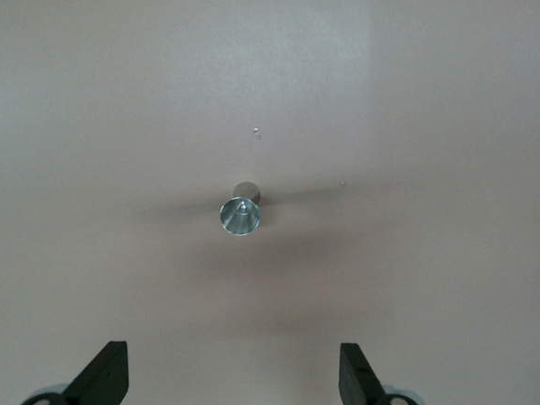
To aim the TCP right at the metal jigger, is that up or down in the image?
Answer: Up.
If the end effector travels 50 cm straight along where it's pointed, does it stop short of the metal jigger? (Y/N)
Answer: N.
